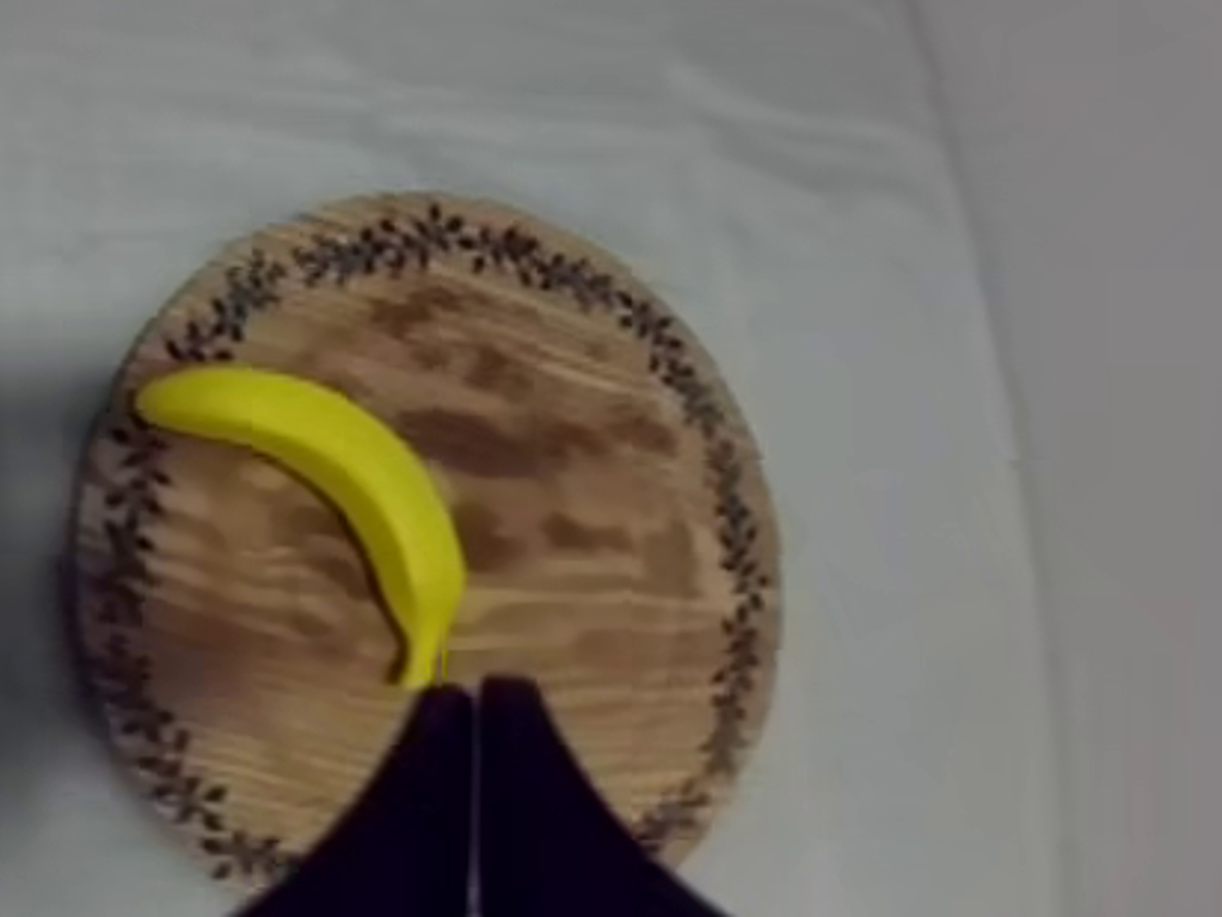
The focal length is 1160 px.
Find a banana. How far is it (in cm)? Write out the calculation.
Pixel: (265, 411)
Edge pixels: (213, 368), (456, 616)
Span in pixels = √((456 − 213)² + (616 − 368)²) = 347 px
Physical span ≈ 12.4 cm
Depth = focal length × physical span / span in pixels = 1160 × 12.4 / 347 = 41.5 cm
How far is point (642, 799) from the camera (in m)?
0.457
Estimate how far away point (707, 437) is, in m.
0.506
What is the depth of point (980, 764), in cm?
57.7
